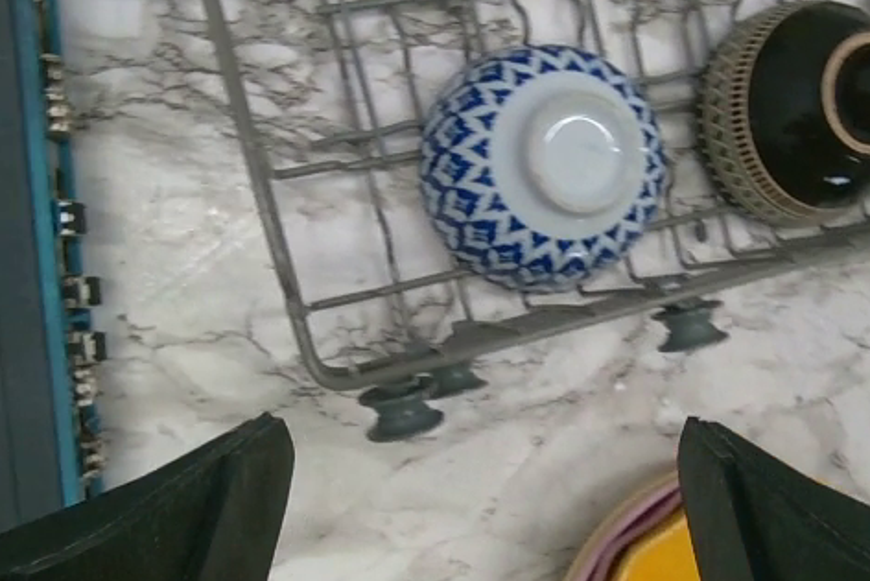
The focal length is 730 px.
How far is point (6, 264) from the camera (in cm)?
26.5
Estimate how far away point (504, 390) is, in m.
0.365
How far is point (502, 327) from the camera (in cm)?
35.8
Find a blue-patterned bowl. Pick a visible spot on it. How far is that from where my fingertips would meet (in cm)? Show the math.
Where the fingertips would meet: pixel (484, 438), depth ≈ 14.9 cm
Blue-patterned bowl: pixel (540, 144), depth ≈ 29.0 cm
Ahead = object depth - fingertip depth = 29.0 - 14.9 = 14.1 cm
Right of the fingertips ≈ 1.6 cm
Down from the fingertips ≈ -10.0 cm
Total distance = sqrt(ahead^2 + right^2 + down^2) = sqrt(14.1^2 + 1.6^2 + (-10.0)^2) = 17.4 cm
